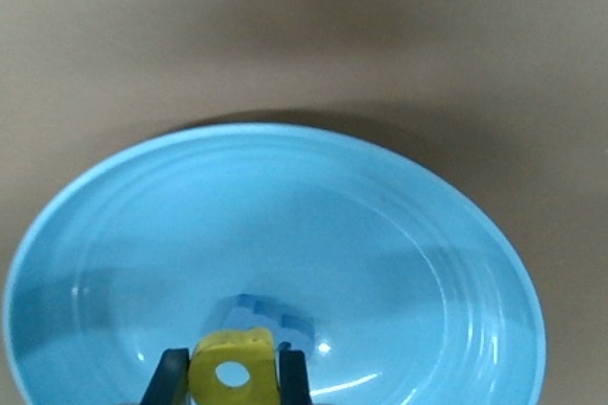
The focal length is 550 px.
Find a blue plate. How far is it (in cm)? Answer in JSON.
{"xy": [313, 227], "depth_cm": 19.4}
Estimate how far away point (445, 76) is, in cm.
17.7
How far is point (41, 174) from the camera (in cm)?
20.5
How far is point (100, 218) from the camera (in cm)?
19.3
